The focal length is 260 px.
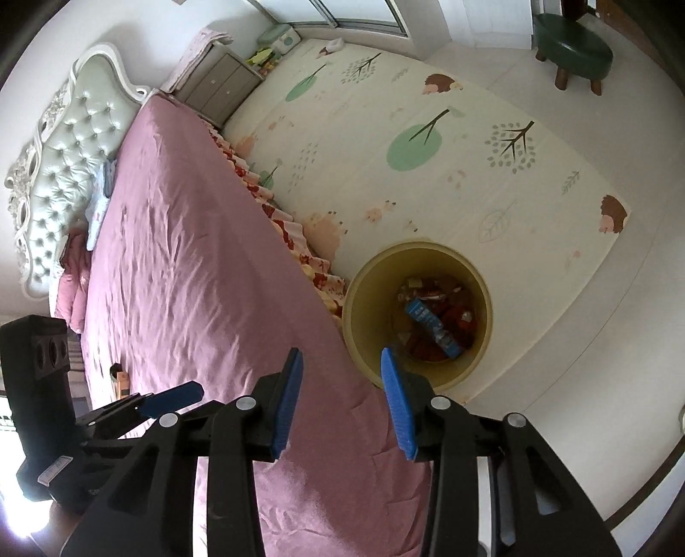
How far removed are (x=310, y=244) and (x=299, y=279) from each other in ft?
1.278

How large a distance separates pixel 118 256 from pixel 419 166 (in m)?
1.017

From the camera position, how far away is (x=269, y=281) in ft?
1.373

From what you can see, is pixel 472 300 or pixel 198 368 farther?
pixel 472 300

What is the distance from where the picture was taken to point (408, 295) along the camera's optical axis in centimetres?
66.2

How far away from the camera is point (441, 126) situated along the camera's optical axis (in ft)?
2.301

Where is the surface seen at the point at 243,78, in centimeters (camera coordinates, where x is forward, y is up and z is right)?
(111.7, 125.5, -58.3)

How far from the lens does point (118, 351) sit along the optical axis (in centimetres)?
57.5

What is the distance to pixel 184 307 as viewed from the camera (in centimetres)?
36.6

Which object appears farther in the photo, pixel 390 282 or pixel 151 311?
pixel 390 282

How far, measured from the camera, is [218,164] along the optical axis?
676mm

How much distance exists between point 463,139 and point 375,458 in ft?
2.807

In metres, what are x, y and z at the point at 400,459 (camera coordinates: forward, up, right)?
(0.297, -0.234, 0.081)

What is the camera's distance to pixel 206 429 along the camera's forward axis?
0.233ft

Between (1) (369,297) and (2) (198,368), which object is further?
(1) (369,297)

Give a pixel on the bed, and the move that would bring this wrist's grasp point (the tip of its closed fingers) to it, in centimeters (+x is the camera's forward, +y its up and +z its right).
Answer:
(193,258), offset (25.1, 8.6, -24.1)

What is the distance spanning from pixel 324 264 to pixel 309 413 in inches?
19.64

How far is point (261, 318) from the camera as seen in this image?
0.341m
